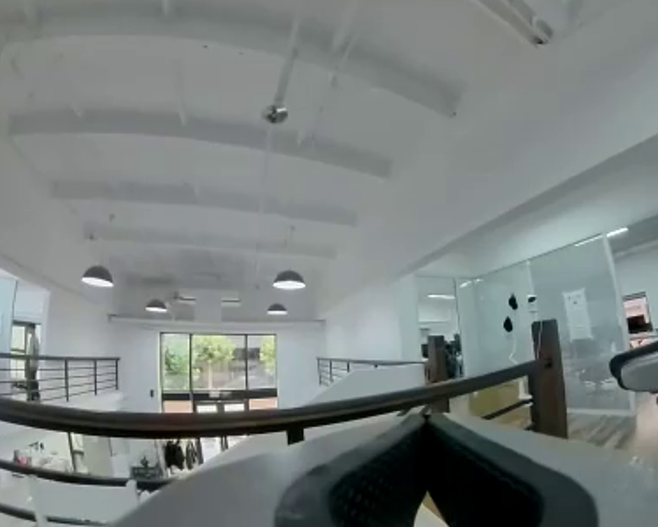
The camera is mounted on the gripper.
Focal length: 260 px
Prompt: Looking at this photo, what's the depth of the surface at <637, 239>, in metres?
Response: 3.409

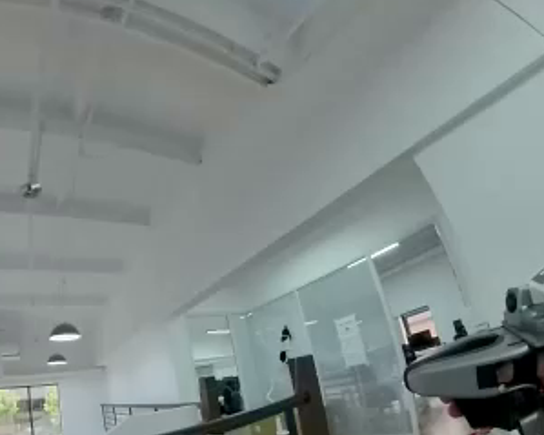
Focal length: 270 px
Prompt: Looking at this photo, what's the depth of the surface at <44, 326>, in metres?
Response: 4.981

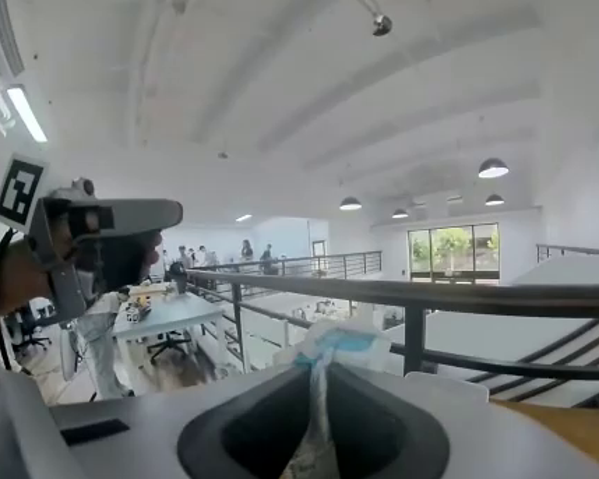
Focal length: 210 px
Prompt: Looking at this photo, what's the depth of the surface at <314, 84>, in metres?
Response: 3.205

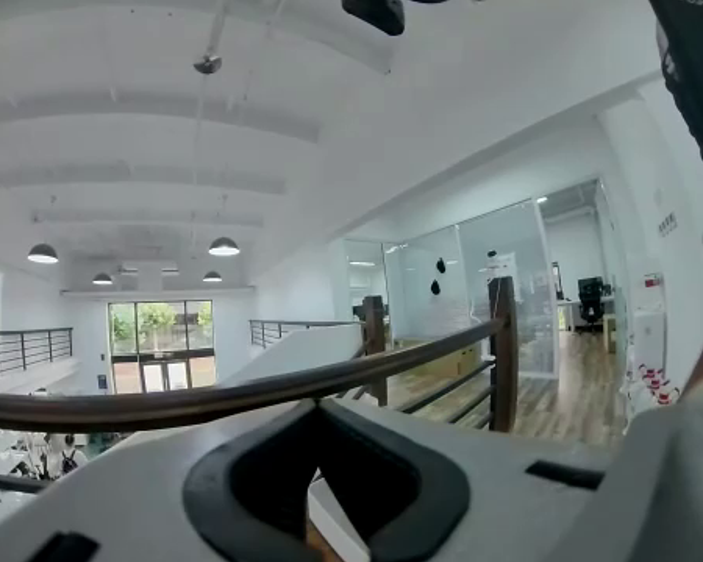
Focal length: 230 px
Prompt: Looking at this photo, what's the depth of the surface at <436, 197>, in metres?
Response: 3.170

